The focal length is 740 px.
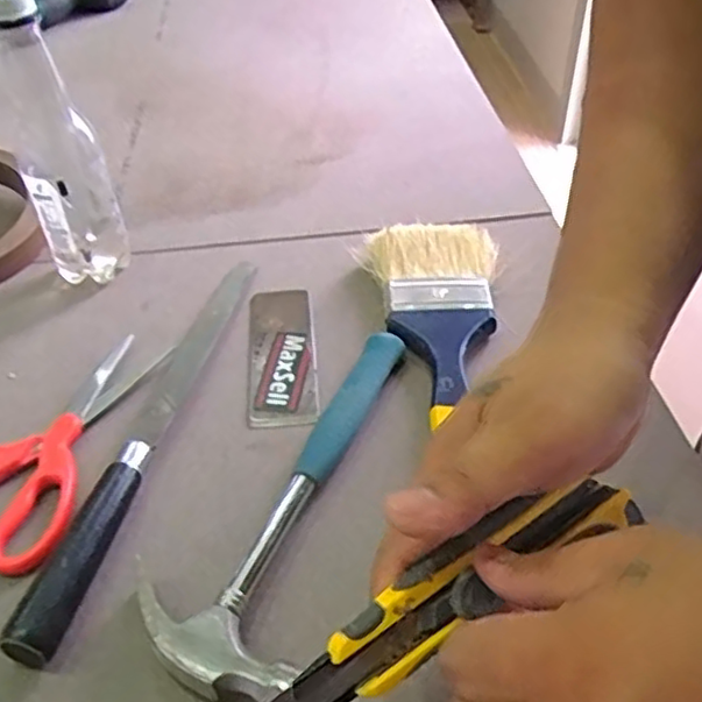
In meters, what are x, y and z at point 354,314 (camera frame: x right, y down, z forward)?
(0.002, -0.024, 0.509)

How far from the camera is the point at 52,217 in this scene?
19.75 inches

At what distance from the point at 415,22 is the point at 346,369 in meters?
0.586

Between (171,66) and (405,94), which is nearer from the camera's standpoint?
(405,94)

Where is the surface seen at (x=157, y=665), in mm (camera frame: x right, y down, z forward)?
(-87, 142, 324)

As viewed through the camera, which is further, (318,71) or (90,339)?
(318,71)

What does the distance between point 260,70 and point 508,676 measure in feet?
2.522

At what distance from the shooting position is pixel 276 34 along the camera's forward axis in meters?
0.928

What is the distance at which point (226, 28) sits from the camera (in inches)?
37.36

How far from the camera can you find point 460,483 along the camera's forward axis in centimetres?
24.7

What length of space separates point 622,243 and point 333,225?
0.330 meters

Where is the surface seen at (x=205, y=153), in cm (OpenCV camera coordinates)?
(-13.8, -18.7, 70.9)

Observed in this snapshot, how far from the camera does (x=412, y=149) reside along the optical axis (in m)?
0.697

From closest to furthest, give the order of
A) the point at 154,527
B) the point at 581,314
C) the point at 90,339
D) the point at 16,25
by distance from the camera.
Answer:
1. the point at 581,314
2. the point at 154,527
3. the point at 16,25
4. the point at 90,339

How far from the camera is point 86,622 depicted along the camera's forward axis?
1.123 ft

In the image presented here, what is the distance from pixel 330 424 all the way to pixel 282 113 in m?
0.450

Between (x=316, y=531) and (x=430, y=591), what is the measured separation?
0.396 ft

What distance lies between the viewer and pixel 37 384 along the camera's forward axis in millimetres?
473

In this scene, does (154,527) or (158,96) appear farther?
(158,96)

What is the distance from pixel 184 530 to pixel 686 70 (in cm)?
32.4

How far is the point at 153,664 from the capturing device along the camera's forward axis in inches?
12.80

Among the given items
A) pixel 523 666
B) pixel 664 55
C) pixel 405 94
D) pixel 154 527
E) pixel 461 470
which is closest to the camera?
pixel 523 666

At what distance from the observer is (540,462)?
0.821ft
